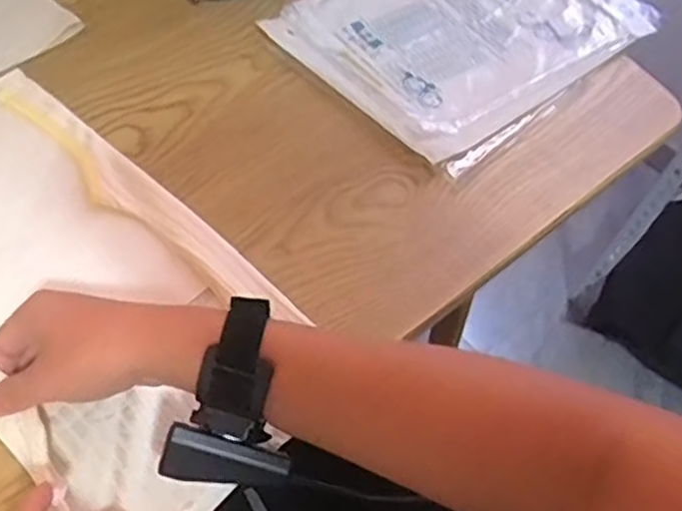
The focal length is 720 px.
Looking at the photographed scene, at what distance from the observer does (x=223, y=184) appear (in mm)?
559

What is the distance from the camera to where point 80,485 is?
40.8 centimetres

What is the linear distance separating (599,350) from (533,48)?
2.805ft

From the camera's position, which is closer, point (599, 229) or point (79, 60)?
point (79, 60)

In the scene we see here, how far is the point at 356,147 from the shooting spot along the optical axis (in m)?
0.601

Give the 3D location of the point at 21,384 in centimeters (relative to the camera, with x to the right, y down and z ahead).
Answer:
(-18.2, 7.3, 39.0)

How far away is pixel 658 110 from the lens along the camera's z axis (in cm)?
65.6

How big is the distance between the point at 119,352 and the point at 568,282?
122.1cm

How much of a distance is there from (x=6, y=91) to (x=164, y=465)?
36.9cm

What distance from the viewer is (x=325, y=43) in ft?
2.178

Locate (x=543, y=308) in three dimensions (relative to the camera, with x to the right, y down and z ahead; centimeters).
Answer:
(38.8, 10.5, 142.1)

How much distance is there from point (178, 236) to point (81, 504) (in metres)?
0.197

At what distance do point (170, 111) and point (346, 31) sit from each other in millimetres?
186

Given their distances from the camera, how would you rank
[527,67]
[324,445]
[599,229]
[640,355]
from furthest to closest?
1. [599,229]
2. [640,355]
3. [527,67]
4. [324,445]

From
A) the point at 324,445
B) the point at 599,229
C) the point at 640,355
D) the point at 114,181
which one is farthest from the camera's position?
the point at 599,229

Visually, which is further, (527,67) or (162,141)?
(527,67)

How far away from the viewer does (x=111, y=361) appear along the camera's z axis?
14.17 inches

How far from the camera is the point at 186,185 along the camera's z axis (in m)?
0.551

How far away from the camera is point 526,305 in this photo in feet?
4.633

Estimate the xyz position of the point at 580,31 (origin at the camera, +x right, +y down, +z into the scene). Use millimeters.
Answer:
(219, -205, 700)

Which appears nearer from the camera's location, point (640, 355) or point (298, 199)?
point (298, 199)

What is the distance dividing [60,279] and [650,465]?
38.0 centimetres

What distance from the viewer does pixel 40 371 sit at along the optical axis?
380 millimetres
